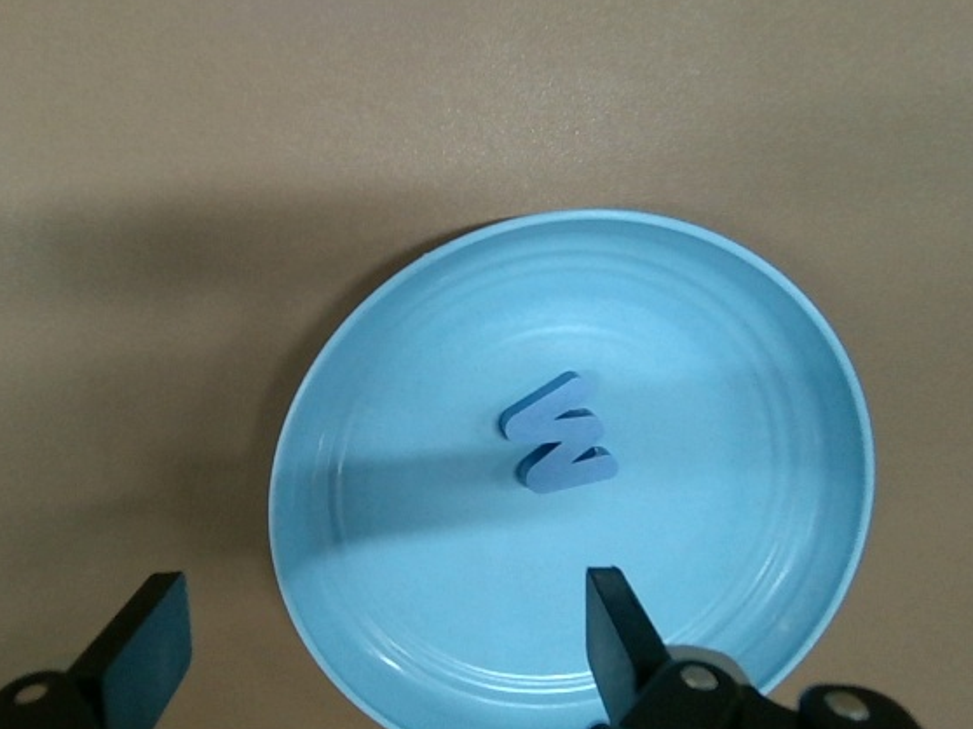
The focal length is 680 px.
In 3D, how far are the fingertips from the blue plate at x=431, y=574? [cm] 8.1 cm.
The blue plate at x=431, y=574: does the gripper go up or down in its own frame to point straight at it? Down.
